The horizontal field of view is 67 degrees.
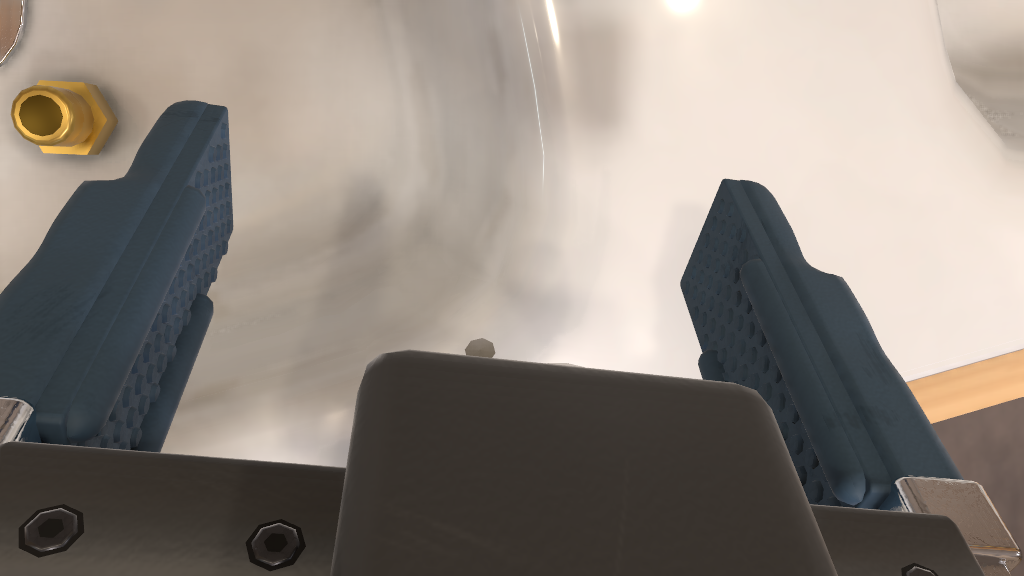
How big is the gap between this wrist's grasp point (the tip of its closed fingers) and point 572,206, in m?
0.08

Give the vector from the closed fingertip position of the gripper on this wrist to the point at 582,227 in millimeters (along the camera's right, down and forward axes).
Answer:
(28, -1, 74)

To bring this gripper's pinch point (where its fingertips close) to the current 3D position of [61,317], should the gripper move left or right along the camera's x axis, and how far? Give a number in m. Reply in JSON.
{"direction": "left", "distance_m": 0.047}

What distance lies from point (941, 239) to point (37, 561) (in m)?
0.26

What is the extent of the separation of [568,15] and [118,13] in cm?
18.2

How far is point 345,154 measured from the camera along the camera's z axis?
0.30 metres

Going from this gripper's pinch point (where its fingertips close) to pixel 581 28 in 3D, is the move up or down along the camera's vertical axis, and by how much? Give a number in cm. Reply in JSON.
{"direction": "up", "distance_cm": 5.6}

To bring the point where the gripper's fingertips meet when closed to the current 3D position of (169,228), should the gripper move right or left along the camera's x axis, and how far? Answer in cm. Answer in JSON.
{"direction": "left", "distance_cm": 4.2}

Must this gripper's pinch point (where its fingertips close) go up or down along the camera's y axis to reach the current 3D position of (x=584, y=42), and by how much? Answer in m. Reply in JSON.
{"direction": "up", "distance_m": 0.052}

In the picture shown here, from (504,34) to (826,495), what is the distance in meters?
0.16

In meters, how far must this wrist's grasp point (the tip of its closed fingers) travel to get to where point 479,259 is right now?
0.09

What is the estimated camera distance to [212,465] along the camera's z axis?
2.79 inches

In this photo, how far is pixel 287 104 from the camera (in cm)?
30.2

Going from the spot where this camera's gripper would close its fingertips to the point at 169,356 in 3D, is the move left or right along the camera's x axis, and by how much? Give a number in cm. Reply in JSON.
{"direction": "left", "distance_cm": 4.6}

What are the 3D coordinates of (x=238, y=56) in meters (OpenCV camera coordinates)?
(-0.105, -0.089, 0.298)

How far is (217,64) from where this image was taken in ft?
0.98

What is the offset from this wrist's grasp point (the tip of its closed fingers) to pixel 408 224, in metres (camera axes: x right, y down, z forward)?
(-0.031, -0.006, 0.133)

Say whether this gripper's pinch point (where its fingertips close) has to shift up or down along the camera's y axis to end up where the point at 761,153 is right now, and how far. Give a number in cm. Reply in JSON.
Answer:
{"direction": "up", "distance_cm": 2.3}

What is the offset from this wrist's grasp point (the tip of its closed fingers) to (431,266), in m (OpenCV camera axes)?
(-0.020, 0.010, 0.109)

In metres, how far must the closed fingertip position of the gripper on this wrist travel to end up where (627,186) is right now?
0.08
